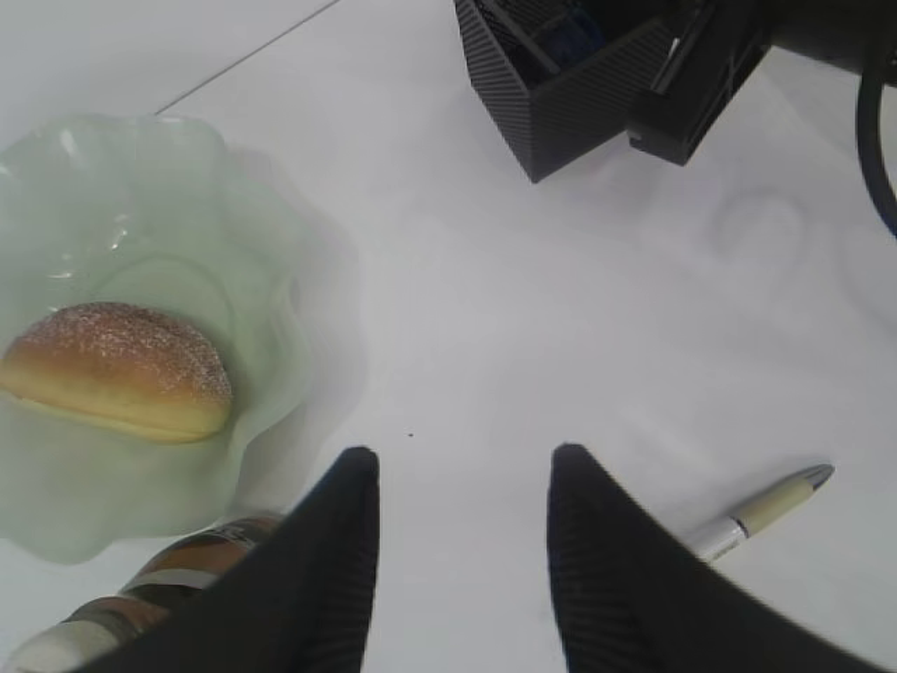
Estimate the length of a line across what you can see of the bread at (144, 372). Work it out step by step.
True span ≈ 10.4 cm
Edge pixels: (16, 339), (232, 396)
Apparent span = √((232 - 16)² + (396 - 339)²) = 223 px
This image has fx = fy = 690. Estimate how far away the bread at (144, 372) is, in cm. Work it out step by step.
Depth = focal length × true span / apparent span = 690 × 10.4 / 223 = 32.2 cm
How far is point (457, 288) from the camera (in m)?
0.370
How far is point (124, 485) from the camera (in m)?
0.357
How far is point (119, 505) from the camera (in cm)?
34.5
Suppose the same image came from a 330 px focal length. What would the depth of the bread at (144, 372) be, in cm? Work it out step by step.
Depth = focal length × true span / apparent span = 330 × 10.4 / 223 = 15.4 cm
